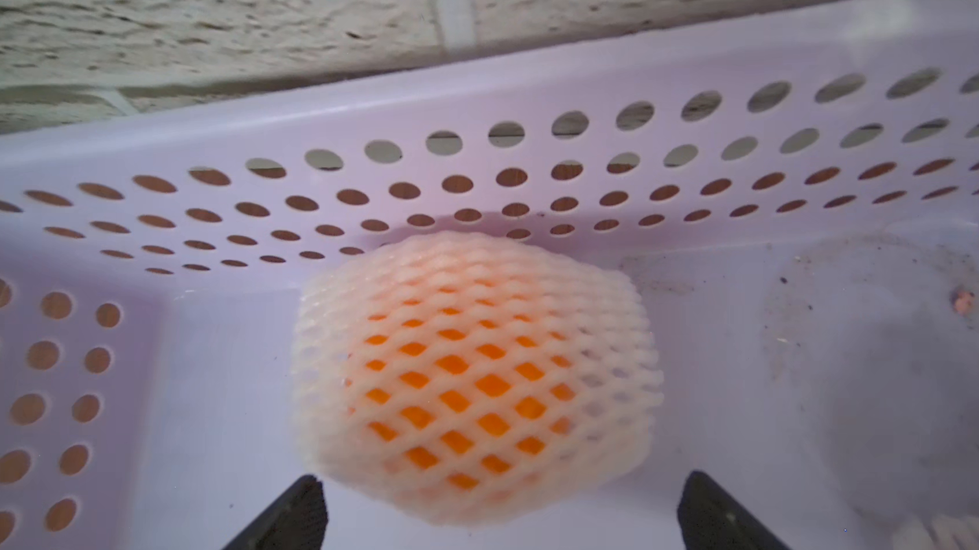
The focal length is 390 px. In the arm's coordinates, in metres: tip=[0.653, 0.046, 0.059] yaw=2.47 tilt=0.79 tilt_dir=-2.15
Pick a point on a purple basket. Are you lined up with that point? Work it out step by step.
Purple basket: at (569, 103)
Spot straight below the gripper: (516, 477)
Gap right in the picture ≈ 0.018 m
Gap up in the picture ≈ 0.087 m
Picture right, in the arm's axes = (cos(yaw), sin(yaw)) = (cos(2.47), sin(2.47)) = (-0.783, 0.622)
Picture up, in the arm's axes = (-sin(yaw), cos(yaw)) = (-0.622, -0.783)
Move = gap right * picture right + gap up * picture up = 0.018 * (-0.783, 0.622) + 0.087 * (-0.622, -0.783) = (-0.068, -0.057) m
Target = tip + move = (0.653, 0.046) + (-0.068, -0.057) = (0.585, -0.011) m
Distance to move = sqrt((-0.068)^2 + (-0.057)^2) = 0.089 m
Lined up (within 0.02 m)? 0.089 >= 0.02, so no
